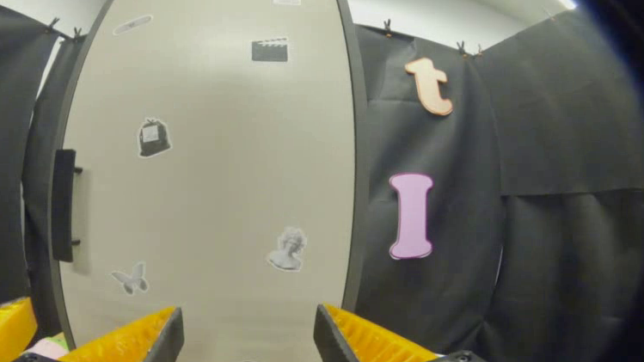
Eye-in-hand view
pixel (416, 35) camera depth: 96.3 cm
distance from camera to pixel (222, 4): 31.3 cm
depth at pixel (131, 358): 6.8 cm
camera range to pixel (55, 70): 66.7 cm
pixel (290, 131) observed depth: 30.7 cm
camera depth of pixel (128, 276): 25.4 cm
